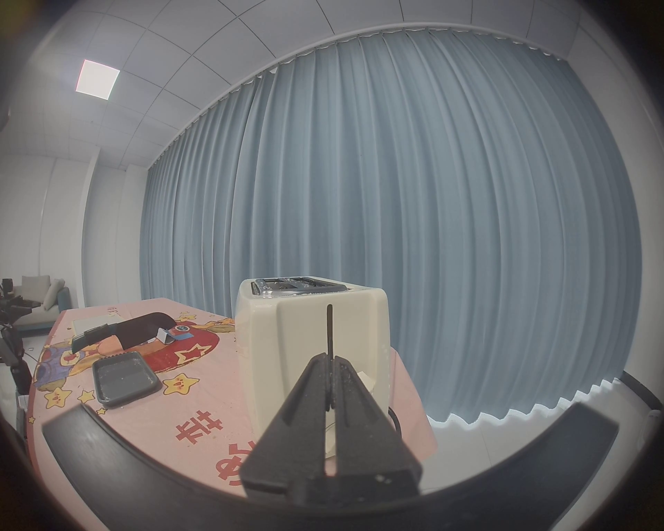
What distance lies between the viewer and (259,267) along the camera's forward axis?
1118mm

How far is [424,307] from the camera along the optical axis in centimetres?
78.9

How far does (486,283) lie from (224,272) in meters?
1.64

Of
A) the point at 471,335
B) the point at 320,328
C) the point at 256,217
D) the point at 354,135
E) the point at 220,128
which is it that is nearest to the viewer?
the point at 320,328

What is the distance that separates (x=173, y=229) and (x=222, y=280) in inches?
47.57

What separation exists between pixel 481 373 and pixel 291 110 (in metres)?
2.04

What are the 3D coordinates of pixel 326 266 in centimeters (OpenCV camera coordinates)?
(-2.5, 0.9, 95.9)

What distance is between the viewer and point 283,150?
1022 mm

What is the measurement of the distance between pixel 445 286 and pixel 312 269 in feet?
2.27

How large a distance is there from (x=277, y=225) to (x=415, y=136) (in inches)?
36.45

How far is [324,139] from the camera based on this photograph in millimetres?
974

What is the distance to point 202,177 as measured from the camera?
55.61 inches

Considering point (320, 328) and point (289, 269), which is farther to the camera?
point (289, 269)

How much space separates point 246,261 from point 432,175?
1.24 meters

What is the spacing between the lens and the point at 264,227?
1108 mm

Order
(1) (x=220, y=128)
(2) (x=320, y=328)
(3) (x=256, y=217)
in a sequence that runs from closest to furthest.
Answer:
(2) (x=320, y=328)
(3) (x=256, y=217)
(1) (x=220, y=128)

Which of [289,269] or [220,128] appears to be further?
[220,128]

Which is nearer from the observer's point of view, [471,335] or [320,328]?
[320,328]

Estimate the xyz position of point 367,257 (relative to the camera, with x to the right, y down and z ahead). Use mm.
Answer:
(177, -35, 887)

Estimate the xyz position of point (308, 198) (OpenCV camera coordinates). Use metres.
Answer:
(-0.128, -0.367, 0.962)

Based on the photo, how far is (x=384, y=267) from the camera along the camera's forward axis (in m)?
0.84

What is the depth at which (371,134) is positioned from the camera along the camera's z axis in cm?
84.2

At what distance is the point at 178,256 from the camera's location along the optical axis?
1.59 meters
